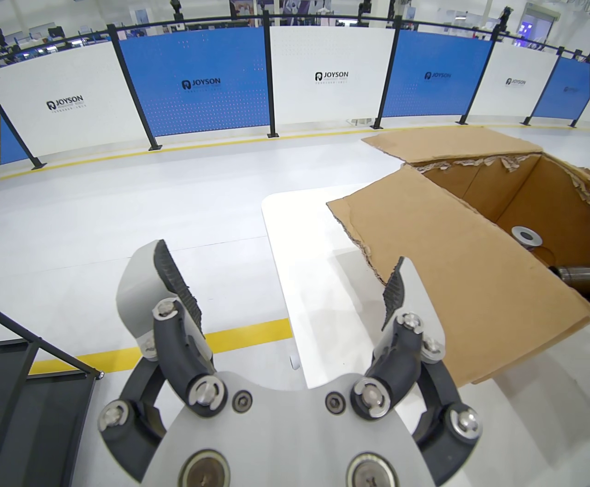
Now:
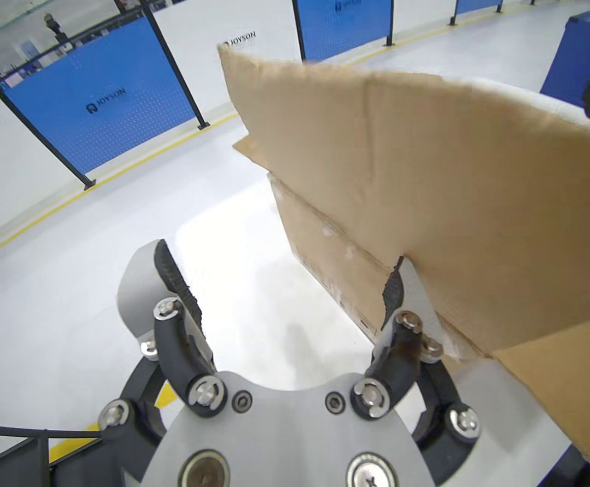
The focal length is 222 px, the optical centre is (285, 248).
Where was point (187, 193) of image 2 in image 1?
[240, 185]
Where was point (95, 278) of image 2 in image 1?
[131, 226]
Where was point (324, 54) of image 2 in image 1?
[400, 112]
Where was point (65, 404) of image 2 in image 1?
[57, 327]
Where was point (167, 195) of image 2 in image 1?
[221, 180]
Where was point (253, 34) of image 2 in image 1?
[346, 74]
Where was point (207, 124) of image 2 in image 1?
[276, 135]
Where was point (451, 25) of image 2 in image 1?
[525, 124]
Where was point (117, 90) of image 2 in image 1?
[214, 78]
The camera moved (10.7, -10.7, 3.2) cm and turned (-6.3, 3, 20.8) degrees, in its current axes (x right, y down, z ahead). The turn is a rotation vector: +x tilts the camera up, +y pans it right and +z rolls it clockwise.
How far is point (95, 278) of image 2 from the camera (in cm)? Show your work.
In image 1: (131, 226)
Lens distortion: too large to triangulate
Depth ≈ 143.1 cm
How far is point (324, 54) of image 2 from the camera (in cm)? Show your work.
In image 1: (400, 112)
Lens distortion: too large to triangulate
Depth ≈ 263.7 cm
